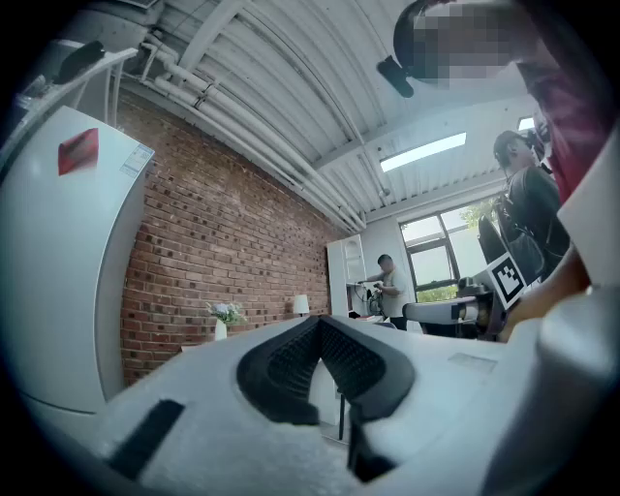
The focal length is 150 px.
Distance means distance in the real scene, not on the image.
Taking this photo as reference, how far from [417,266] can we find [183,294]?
3.59 meters

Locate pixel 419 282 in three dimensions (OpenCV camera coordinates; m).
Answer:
(2.200, 0.754, 2.598)

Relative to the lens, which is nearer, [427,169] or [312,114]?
[312,114]

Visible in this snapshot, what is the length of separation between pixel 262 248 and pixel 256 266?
0.636ft

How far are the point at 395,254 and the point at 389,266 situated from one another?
3.159 ft

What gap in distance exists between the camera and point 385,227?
3.00m

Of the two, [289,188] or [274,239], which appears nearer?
[274,239]

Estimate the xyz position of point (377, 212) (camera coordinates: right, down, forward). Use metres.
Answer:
(1.422, -0.742, 3.069)

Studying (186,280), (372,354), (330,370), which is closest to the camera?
(372,354)

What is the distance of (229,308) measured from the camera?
0.78m

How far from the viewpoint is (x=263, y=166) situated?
1.58 meters

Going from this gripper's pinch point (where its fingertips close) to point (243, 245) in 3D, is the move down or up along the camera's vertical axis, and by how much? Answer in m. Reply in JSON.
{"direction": "up", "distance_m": 0.057}

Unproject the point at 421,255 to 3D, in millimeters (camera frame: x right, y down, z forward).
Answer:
(2286, 196, 2682)

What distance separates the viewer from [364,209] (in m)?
3.12

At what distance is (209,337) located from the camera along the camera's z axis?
78.4 cm

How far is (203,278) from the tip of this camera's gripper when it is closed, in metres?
1.10

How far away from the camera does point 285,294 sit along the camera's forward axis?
1442 millimetres

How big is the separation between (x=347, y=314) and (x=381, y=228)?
6.816ft

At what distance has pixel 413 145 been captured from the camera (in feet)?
5.21

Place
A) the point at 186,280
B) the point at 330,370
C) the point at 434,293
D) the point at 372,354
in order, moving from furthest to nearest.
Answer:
the point at 434,293
the point at 186,280
the point at 330,370
the point at 372,354

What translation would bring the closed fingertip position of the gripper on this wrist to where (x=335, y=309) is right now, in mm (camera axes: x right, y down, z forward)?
(299, 819, 1796)

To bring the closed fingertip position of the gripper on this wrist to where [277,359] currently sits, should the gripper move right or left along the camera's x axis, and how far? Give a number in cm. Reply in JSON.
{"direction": "left", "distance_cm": 2.7}

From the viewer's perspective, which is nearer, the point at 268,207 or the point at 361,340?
the point at 361,340

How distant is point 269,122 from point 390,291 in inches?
100.20

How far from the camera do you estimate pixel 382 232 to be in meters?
3.02

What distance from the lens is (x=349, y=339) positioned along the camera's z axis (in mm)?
80

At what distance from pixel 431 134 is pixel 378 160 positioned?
85.6cm
